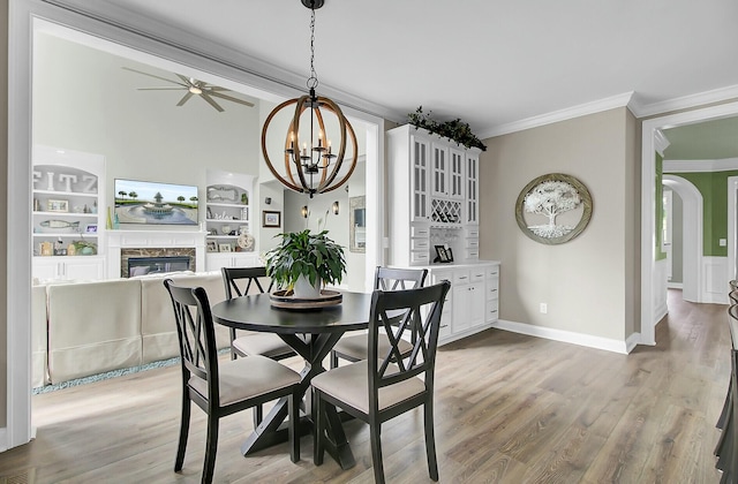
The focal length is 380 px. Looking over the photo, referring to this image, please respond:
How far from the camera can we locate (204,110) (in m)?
8.28

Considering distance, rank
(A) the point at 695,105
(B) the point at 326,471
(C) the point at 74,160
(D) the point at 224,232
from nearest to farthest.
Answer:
1. (B) the point at 326,471
2. (A) the point at 695,105
3. (C) the point at 74,160
4. (D) the point at 224,232

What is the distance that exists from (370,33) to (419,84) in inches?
38.7

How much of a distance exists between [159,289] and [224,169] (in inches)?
220

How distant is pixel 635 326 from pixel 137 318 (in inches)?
194

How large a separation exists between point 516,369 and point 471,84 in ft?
8.56

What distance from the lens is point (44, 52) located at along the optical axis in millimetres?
6570

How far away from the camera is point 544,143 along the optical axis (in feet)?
14.6

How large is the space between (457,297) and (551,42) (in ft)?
8.36

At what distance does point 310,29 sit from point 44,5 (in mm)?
1525

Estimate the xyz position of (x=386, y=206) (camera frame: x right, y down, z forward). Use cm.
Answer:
(20, -39, 428)

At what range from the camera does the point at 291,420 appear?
1.97 m

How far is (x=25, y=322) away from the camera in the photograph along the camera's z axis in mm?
2143

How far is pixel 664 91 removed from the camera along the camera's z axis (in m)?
3.67

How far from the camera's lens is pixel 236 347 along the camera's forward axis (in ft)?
8.14

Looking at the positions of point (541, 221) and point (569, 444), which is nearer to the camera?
point (569, 444)

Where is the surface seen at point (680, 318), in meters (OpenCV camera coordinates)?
(4.43, 1.09, 5.46)

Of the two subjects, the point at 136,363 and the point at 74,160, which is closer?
the point at 136,363

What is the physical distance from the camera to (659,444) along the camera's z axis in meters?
2.17

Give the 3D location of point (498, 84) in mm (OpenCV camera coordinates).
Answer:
(1200, -1456, 3559)

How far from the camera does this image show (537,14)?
245 centimetres

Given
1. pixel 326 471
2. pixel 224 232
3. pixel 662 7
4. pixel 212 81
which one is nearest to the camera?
pixel 326 471

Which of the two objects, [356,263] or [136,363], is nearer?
[136,363]
